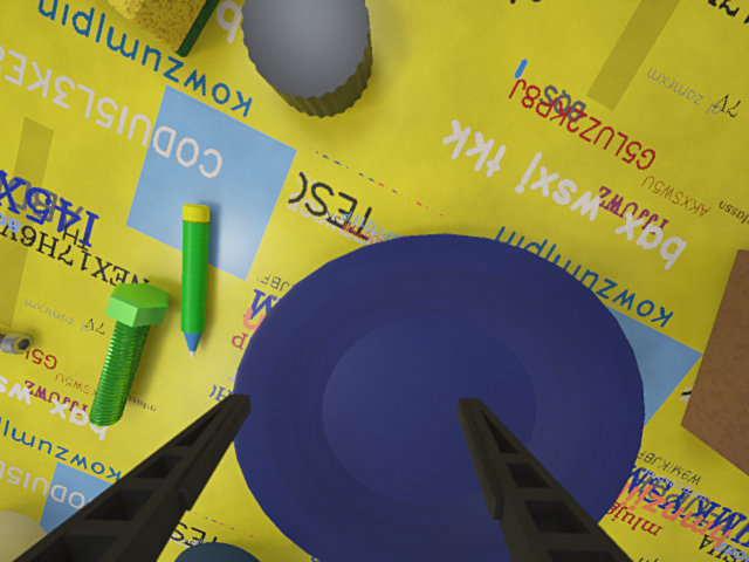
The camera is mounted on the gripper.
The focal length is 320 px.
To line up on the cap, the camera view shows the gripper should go up.
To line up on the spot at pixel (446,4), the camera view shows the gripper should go up.
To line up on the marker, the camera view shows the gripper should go up.
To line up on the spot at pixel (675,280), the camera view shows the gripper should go up.
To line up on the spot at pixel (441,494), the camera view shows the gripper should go down.
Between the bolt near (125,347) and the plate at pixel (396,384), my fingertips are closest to the plate.
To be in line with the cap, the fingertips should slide 0.02 meters left.
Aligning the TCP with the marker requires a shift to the left.
